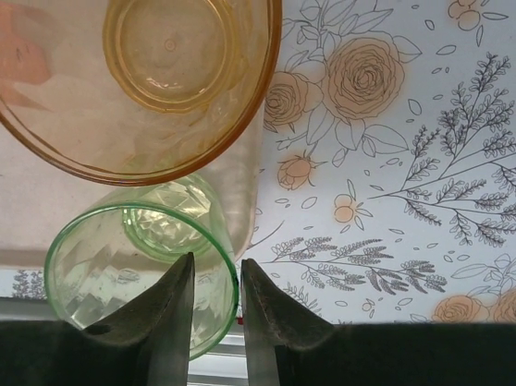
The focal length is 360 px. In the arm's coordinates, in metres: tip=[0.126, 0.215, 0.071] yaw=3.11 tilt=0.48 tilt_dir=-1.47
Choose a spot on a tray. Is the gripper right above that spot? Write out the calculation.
Tray: at (7, 216)
Spot straight below the gripper: (226, 214)
Offset right in the image: about -0.128 m
Offset up in the image: about -0.005 m
Image right, in the arm's axes = (cos(yaw), sin(yaw)) = (cos(3.11), sin(3.11)) = (-1.000, 0.032)
Image up, in the arm's axes = (-sin(yaw), cos(yaw)) = (-0.032, -1.000)
Move = offset right * image right + offset up * image up = -0.128 * (-1.000, 0.032) + (-0.005) * (-0.032, -1.000) = (0.128, 0.001) m
New position = tip + move = (0.126, 0.215) + (0.128, 0.001) = (0.254, 0.216) m
Distance to move = sqrt(0.128^2 + 0.001^2) = 0.128 m
Lined up (within 0.02 m)? 0.128 >= 0.02, so no
